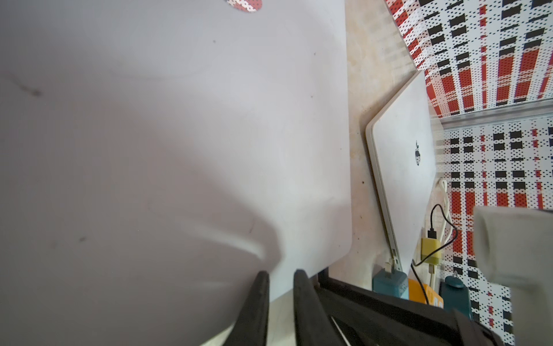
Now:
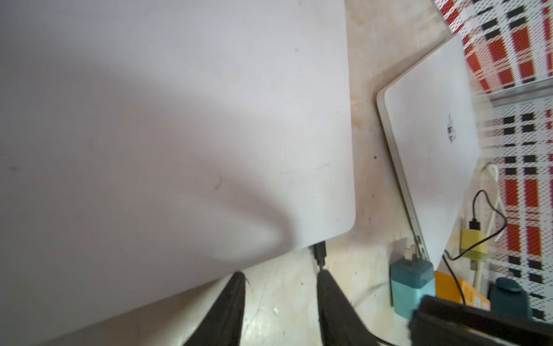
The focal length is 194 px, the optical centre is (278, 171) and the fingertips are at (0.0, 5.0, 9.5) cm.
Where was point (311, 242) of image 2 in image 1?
[320, 268]
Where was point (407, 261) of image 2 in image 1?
[387, 273]
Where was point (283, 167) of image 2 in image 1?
[300, 204]
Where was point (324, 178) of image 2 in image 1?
[330, 210]
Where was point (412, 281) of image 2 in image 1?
[392, 292]
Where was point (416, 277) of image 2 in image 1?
[395, 288]
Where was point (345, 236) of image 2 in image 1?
[342, 258]
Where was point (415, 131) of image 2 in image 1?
[393, 158]
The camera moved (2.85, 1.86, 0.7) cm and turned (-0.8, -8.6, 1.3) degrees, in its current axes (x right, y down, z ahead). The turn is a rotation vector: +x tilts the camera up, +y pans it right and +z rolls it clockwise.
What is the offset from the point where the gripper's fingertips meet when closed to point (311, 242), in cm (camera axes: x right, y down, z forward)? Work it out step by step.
Match in image 1: (320, 268)
Lens distortion: small
With the camera's turn undone = (320, 268) rotated by (0.8, 8.6, -1.3) degrees = (354, 268)
Shift in x = 354 - 311 = 43 px
Pixels from centre = 354 - 278 = 76 px
Depth = (focal length × move right - pixels from centre × move ahead) / shift = (194 × 2.85 - 76 × 0.7) / 43 = (552.9 - 53.2) / 43 = 499.7 / 43 = 11.6 cm
Right of the camera ≈ 2.0 cm
Down from the camera ≈ 4.0 cm
Offset = (right, down, depth) - fingertips = (2.0, 4.0, 11.6) - (0.0, 5.0, 9.5) = (2.0, -1.0, 2.1) cm
Between the fingers? no
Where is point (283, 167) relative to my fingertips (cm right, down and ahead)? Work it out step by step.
Match in image 1: (300, 204)
Lens distortion: small
With the camera's turn undone = (300, 204) rotated by (0.8, 8.6, -1.3) degrees = (331, 201)
Shift in x = 331 - 283 = 48 px
Pixels from centre = 331 - 278 = 53 px
Depth = (focal length × move right - pixels from centre × move ahead) / shift = (194 × 2.85 - 53 × 0.7) / 48 = (552.9 - 37.1) / 48 = 515.8 / 48 = 10.7 cm
Right of the camera = (x - centre x) × depth / focal length = (283 - 278) × 10.7 / 194 = 0.3 cm
Down from the camera = (y - centre y) × depth / focal length = (167 - 171) × 10.7 / 194 = -0.2 cm
Offset = (right, down, depth) - fingertips = (0.3, -0.2, 10.7) - (0.0, 5.0, 9.5) = (0.3, -5.2, 1.2) cm
Between the fingers? no
